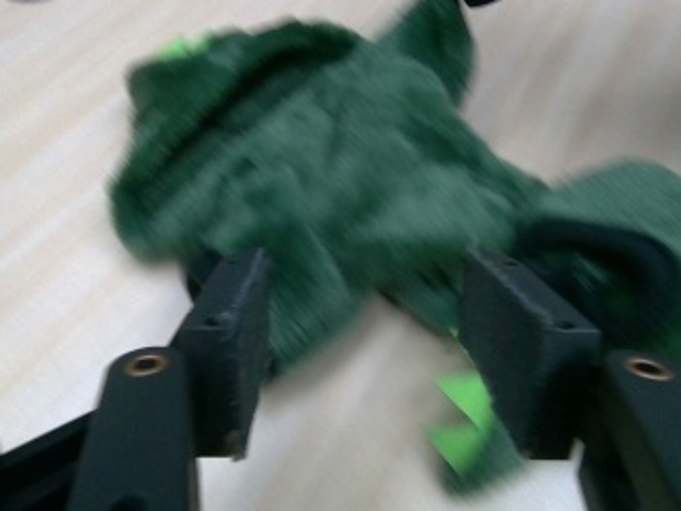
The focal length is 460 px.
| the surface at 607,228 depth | 13.9cm |
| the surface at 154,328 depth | 17.5cm |
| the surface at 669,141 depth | 23.2cm |
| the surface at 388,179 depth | 15.5cm |
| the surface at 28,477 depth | 5.9cm |
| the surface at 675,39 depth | 27.0cm |
